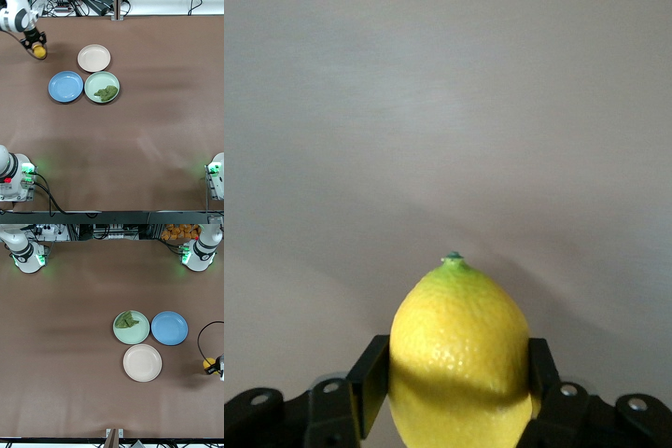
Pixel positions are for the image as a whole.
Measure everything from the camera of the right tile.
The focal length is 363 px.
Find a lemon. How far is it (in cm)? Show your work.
Pixel: (458, 350)
Edge pixels: (389, 351), (527, 351)
Span in pixels = 527 − 389 = 138 px
True span ≈ 5.2 cm
Distance from the camera = focal length × true span / span in pixels = 363 × 5.2 / 138 = 13.7 cm
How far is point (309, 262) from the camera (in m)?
0.215
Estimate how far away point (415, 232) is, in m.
0.206
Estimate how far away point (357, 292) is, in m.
0.215
